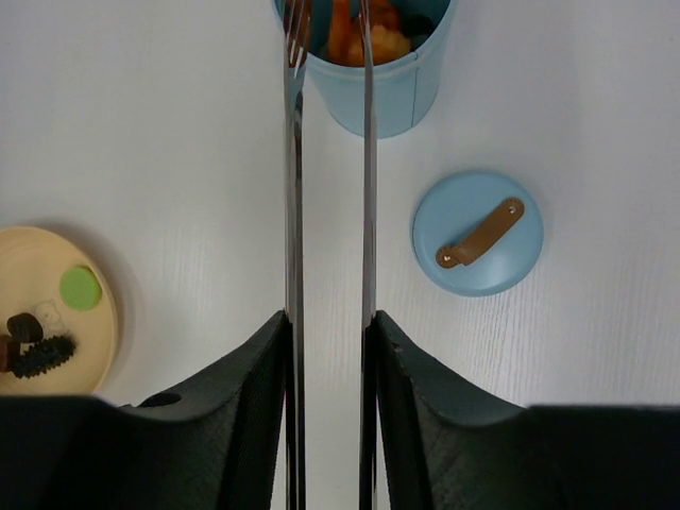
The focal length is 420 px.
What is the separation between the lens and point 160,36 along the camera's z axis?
0.404 metres

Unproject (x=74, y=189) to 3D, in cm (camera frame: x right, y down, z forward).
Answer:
(-27.3, -7.1, 42.5)

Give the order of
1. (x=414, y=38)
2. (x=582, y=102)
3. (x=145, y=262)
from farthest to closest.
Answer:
1. (x=145, y=262)
2. (x=582, y=102)
3. (x=414, y=38)

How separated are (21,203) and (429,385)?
1.661 feet

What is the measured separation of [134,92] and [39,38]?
4.77 inches

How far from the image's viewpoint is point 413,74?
245 millimetres

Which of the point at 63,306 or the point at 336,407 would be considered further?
the point at 63,306

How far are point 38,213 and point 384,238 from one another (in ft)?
1.187

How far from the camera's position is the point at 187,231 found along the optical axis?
1.340 ft

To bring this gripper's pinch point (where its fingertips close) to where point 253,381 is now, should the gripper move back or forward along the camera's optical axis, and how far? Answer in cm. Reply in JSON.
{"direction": "back", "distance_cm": 6.4}

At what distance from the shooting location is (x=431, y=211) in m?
0.355

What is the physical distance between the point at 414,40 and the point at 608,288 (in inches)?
10.32

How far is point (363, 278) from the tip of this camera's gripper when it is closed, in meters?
0.236

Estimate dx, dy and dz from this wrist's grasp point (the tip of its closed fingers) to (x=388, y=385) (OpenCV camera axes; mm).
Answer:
(16, 12, -43)

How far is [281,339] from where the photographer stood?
121 mm

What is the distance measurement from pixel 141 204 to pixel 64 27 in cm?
19.9

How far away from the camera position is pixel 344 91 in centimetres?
26.3

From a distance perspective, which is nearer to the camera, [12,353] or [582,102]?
[582,102]

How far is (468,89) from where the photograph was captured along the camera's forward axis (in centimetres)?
36.3

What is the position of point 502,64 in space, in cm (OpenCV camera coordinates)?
(14.0, -16.8, 35.8)

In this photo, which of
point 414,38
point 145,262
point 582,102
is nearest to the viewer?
point 414,38

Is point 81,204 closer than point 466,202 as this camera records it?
No

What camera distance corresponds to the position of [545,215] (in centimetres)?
35.8

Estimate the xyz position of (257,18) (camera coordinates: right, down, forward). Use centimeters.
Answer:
(-7.7, -22.6, 38.8)

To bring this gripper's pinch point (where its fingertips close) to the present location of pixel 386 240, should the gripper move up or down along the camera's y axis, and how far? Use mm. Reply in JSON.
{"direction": "up", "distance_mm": 37}

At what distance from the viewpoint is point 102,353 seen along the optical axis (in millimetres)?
422

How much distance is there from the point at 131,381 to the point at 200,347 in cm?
8.6
